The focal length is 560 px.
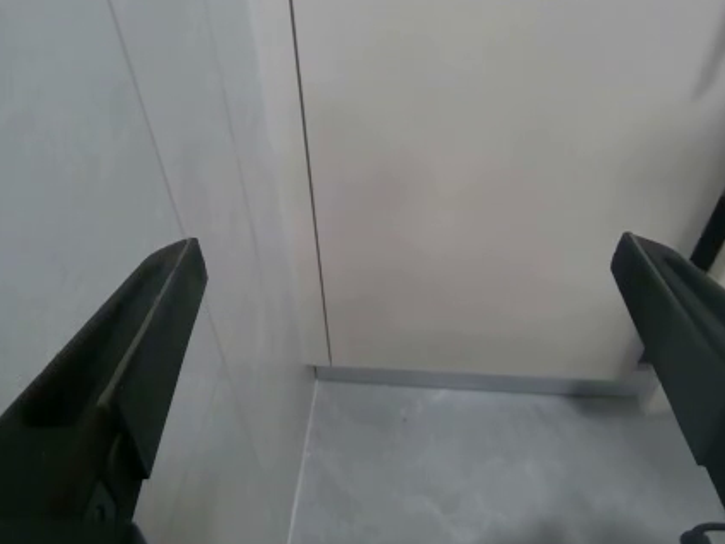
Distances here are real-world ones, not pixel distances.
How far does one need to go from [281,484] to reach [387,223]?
312mm

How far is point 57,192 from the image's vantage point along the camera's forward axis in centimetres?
19.8

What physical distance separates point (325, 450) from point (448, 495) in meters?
0.174

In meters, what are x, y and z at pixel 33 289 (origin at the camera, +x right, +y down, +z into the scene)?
(-0.112, 0.006, 0.190)

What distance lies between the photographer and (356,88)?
17.85 inches

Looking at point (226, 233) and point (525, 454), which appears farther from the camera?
point (525, 454)

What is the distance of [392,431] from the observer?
2.571 feet

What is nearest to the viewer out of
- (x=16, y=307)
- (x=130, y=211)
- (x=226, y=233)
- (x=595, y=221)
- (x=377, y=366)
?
(x=16, y=307)

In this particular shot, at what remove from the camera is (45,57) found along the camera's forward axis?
0.187m

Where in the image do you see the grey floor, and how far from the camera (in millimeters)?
[474, 478], 735 millimeters

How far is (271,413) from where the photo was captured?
1.799 ft

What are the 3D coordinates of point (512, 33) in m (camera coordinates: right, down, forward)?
(0.112, -0.178, 0.416)

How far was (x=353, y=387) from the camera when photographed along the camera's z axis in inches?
32.93

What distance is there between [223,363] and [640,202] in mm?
405

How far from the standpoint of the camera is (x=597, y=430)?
0.781m

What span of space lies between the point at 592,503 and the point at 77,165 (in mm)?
728

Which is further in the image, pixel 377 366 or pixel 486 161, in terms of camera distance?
pixel 377 366

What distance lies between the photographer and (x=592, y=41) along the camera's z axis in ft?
1.367
